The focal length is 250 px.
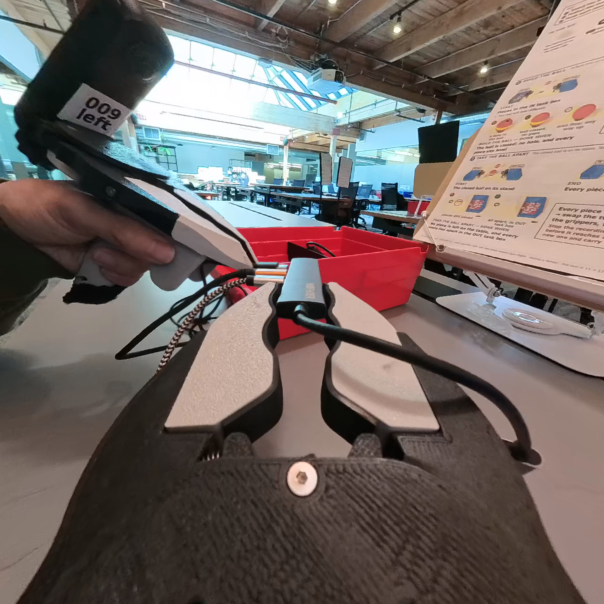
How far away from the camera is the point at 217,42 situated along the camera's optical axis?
4115 mm

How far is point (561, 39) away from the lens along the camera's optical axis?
0.363 m

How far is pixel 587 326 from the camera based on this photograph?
36.7cm

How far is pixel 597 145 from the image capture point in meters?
0.287

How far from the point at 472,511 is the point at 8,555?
210 mm

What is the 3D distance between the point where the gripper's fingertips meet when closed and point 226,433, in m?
0.093

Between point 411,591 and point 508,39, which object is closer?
point 411,591

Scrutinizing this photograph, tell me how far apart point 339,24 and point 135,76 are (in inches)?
240.16

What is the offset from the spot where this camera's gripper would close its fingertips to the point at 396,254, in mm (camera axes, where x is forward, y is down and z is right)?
(206, -58, 130)

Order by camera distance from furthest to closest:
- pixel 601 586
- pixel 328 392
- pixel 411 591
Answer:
pixel 601 586 > pixel 328 392 > pixel 411 591

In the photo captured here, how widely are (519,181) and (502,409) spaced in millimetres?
392

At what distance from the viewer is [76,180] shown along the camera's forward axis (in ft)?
0.483

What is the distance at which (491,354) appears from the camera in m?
0.317

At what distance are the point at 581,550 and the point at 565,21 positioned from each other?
0.636 m

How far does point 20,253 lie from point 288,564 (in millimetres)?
253

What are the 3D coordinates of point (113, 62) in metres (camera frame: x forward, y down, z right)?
(0.153, -0.145, -0.114)

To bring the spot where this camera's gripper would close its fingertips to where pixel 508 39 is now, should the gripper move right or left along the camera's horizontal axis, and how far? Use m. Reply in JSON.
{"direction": "right", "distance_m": 3.481}

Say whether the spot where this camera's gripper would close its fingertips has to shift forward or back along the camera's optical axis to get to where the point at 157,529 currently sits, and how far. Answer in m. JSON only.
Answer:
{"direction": "back", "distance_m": 0.101}

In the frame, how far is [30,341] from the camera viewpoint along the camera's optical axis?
10.86 inches

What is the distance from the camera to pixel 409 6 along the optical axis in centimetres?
385.3

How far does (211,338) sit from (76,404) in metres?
0.204

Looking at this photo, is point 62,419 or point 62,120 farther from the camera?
point 62,419

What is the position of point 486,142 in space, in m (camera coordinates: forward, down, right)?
(0.384, -0.241, 0.279)

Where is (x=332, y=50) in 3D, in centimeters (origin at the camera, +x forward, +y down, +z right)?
(478.8, -475.2, 56.8)

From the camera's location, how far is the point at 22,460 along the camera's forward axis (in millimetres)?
164

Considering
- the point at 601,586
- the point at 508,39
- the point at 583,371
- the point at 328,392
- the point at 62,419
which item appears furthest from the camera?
the point at 508,39

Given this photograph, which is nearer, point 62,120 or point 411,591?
point 411,591
